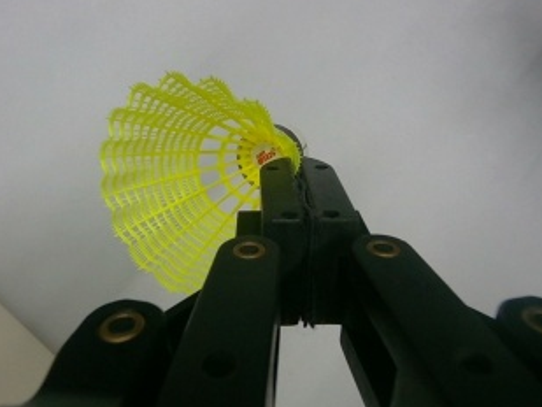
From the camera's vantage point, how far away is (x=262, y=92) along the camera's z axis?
256mm

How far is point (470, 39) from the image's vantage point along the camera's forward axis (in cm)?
28.5

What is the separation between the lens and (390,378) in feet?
0.221

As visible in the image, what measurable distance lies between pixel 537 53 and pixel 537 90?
3.1cm

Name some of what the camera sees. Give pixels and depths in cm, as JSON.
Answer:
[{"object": "yellow shuttlecock", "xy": [179, 192], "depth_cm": 16.5}]

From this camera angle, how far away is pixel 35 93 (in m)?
0.238

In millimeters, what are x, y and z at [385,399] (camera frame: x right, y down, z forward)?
(20, 34, 66)

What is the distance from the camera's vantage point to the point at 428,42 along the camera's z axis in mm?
280

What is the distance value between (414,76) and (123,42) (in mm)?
203

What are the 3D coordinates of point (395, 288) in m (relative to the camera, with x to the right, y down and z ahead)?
(0.022, 0.015, 0.067)

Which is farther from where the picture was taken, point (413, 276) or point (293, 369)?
point (293, 369)

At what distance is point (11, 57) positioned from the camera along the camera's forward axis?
241mm

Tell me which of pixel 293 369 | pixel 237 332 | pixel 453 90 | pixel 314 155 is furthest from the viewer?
pixel 453 90

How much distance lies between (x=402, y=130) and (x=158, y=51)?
174 mm

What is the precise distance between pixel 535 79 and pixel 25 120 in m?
0.357

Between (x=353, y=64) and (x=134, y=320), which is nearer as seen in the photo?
(x=134, y=320)

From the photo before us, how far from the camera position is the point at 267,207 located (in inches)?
3.68

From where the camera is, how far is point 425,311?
0.062 metres
